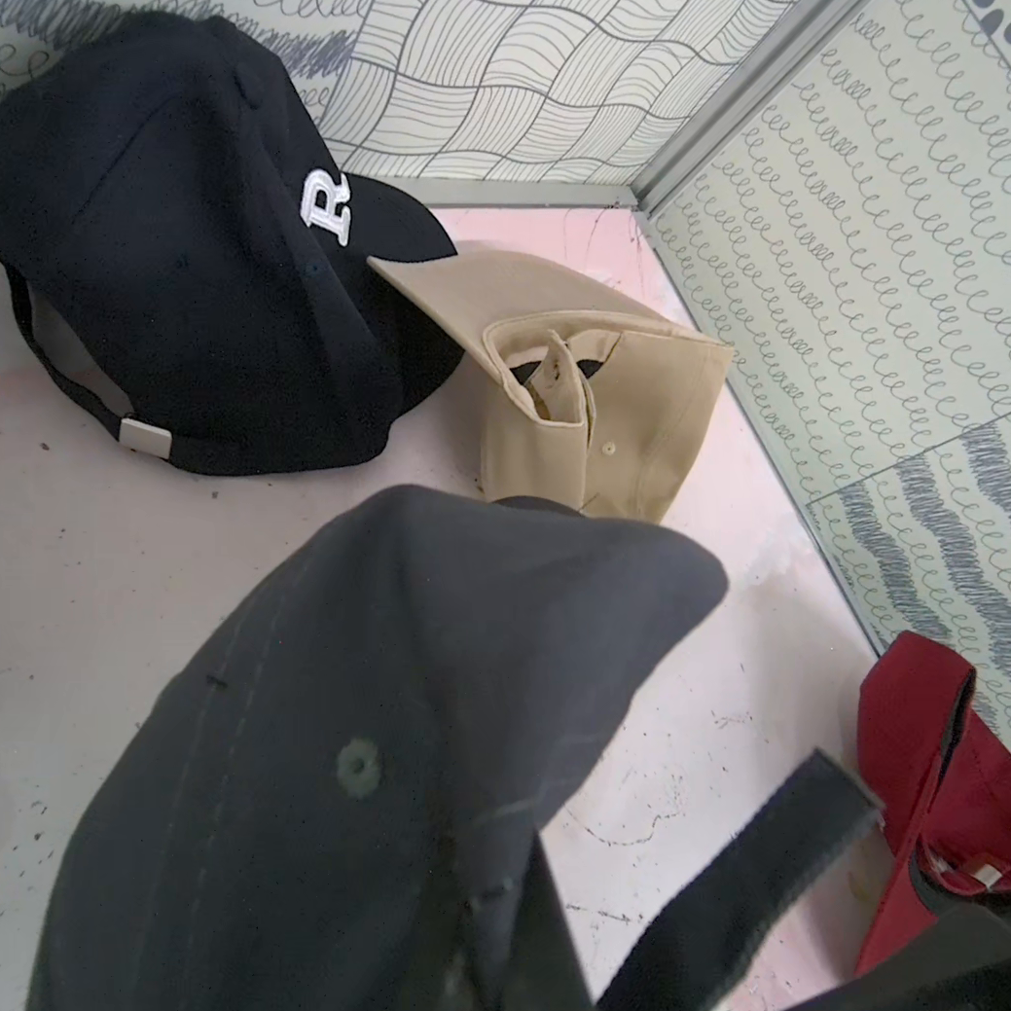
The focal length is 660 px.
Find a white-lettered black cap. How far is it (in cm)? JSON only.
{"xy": [175, 249], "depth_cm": 25.4}
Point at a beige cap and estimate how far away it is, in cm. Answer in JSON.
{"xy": [620, 411], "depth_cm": 40.8}
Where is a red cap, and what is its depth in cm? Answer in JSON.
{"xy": [986, 795], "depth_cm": 47.9}
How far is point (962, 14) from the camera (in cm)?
49.1
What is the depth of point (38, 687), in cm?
23.3
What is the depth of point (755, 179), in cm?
62.7
